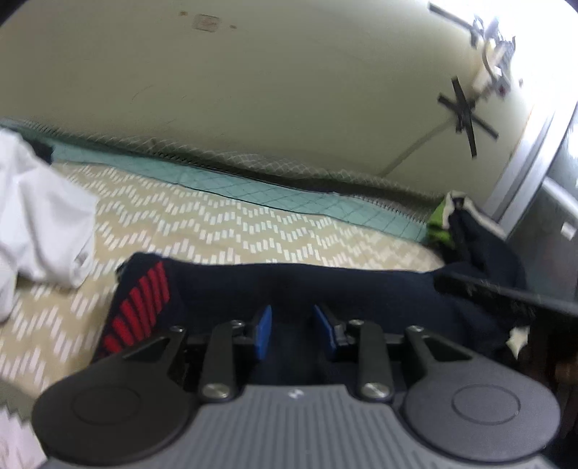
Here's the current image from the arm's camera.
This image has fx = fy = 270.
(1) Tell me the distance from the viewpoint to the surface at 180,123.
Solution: 35.1 centimeters
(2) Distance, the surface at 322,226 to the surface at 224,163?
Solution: 17.1 centimeters
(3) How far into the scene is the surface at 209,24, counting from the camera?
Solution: 26.7 centimeters
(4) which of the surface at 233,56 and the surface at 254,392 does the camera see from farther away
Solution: the surface at 233,56
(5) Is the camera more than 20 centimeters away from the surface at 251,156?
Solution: yes
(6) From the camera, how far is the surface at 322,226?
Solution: 33.4 centimeters
